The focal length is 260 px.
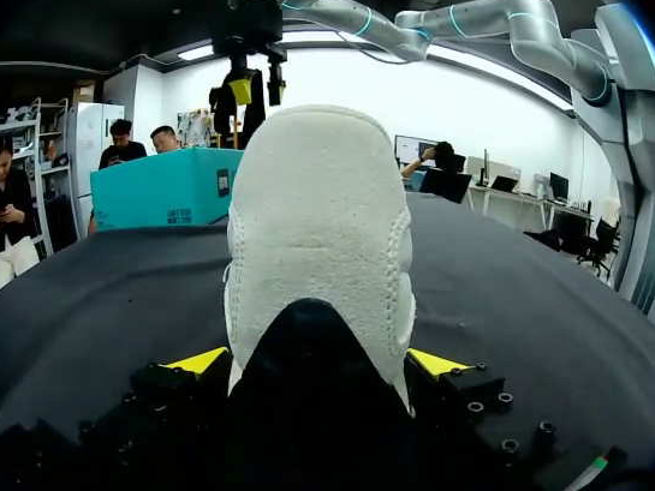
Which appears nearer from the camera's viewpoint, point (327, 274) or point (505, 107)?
point (327, 274)

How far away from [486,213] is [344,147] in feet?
11.759

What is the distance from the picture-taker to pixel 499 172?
2862 millimetres

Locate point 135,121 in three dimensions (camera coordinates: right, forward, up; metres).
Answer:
(-2.500, 2.331, 1.685)

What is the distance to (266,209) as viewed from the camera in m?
0.068

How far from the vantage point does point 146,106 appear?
2466 millimetres

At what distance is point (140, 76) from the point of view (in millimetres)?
2155

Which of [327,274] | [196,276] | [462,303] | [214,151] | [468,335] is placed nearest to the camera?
[327,274]

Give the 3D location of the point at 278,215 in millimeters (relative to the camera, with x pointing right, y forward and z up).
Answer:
(-13, 68, 8)

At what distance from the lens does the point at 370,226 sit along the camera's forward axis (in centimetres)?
6.8

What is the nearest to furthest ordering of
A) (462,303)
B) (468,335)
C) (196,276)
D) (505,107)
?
1. (468,335)
2. (462,303)
3. (196,276)
4. (505,107)

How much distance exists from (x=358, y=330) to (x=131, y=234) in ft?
1.530

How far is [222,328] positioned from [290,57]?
357.7cm

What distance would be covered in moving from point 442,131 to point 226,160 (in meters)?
3.253

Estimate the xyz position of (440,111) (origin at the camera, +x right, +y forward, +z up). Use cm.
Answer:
(150.4, 279.4, 179.9)

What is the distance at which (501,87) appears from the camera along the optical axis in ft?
8.424

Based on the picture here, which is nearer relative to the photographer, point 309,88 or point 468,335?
point 468,335

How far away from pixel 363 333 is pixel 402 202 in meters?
0.040

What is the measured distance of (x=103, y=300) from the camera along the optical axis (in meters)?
0.165

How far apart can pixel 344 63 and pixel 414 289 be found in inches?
134.72

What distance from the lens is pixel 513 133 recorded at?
2.784 meters

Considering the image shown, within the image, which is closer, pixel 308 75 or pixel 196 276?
pixel 196 276

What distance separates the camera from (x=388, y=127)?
2.908 m
